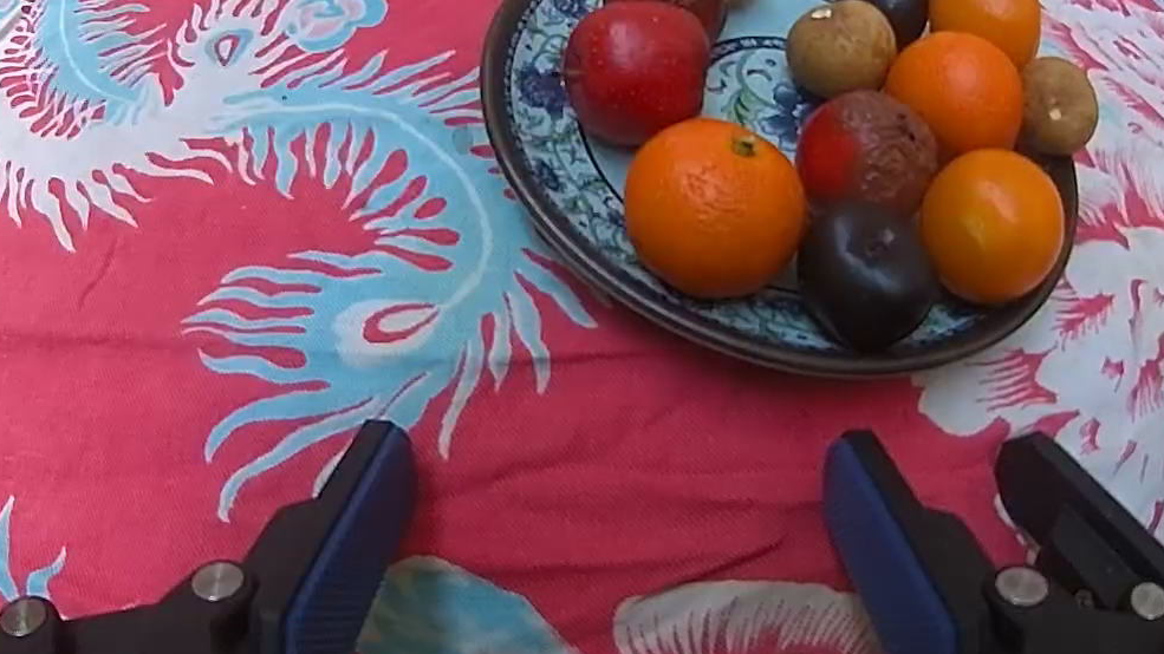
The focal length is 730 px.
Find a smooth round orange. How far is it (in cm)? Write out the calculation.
Position in the image: (714, 202)
Edge pixels: (630, 169), (794, 250)
Apparent size = √((794 − 630)² + (250 − 169)²) = 183 px
Physical size ≈ 3.3 cm
Distance = focal length × physical size / apparent size = 730 × 3.3 / 183 = 13.2 cm
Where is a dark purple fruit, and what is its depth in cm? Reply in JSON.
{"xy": [865, 270], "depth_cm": 12.0}
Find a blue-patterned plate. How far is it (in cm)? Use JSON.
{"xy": [570, 181], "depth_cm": 15.0}
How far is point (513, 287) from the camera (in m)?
0.143
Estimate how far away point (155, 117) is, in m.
0.160
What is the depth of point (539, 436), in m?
0.126
